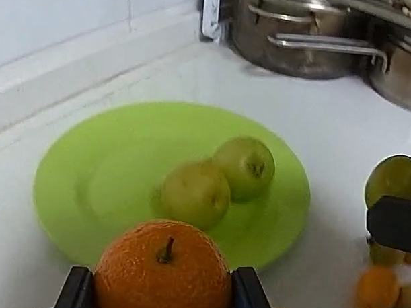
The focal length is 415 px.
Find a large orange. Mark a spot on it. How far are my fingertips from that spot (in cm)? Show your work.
Where the fingertips would meet: at (161, 280), depth ≈ 13.1 cm
Large orange: at (163, 287), depth ≈ 10.2 cm
Ahead = object depth − fingertip depth = 10.2 − 13.1 = -2.9 cm
Right of the fingertips ≈ 0.1 cm
Down from the fingertips ≈ -0.5 cm
Straight-line distance = √(ahead² + right² + down²) = √((-2.9)² + 0.1² + (-0.5)²) = 2.9 cm
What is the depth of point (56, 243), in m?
0.271
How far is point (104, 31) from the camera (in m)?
0.474
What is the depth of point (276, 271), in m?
0.280
